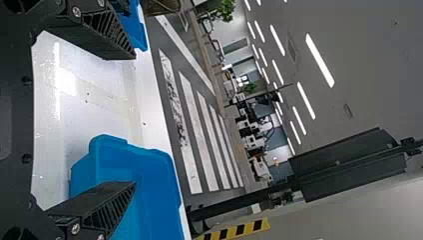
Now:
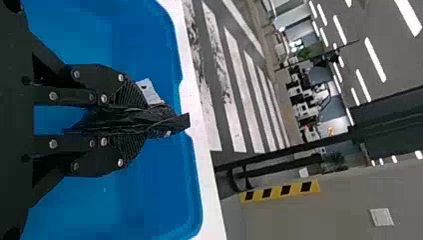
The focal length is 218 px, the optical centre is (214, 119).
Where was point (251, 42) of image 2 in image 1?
[203, 81]
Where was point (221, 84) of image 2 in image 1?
[178, 128]
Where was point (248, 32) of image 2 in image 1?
[200, 71]
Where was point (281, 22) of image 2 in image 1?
[229, 59]
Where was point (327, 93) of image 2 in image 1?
[271, 125]
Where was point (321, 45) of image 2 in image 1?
[264, 82]
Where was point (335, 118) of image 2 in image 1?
[279, 147]
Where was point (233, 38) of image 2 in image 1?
[187, 80]
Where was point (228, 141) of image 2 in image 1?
[186, 185]
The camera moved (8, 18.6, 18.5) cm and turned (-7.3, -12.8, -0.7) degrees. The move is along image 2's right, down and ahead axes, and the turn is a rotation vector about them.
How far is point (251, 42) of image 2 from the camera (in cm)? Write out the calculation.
Same point in image 1: (203, 81)
Lens distortion: small
With the camera's turn undone = (203, 81) rotated by (7.3, 12.8, 0.7) degrees = (253, 51)
Parallax in y = 51 − 42 = 9 px, too small to triangulate
Estimated depth ≈ 567.3 cm
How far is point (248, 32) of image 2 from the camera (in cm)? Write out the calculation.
Same point in image 1: (200, 71)
Lens distortion: small
With the camera's turn undone = (200, 71) rotated by (7.3, 12.8, 0.7) degrees = (250, 40)
Parallax in y = 40 − 32 = 8 px, too small to triangulate
Estimated depth ≈ 571.7 cm
